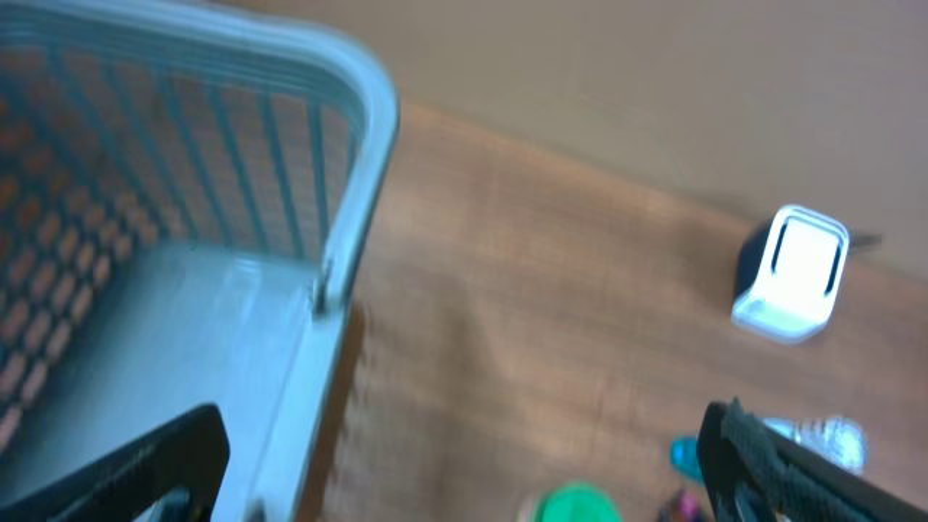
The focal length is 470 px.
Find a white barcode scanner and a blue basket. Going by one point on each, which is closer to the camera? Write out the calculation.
White barcode scanner: at (793, 253), depth ≈ 52.4 cm
Blue basket: at (200, 118), depth ≈ 33.8 cm
Comparison: 33.8 < 52.4
Answer: blue basket
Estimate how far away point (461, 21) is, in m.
0.536
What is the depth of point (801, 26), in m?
0.431
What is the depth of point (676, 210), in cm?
63.0
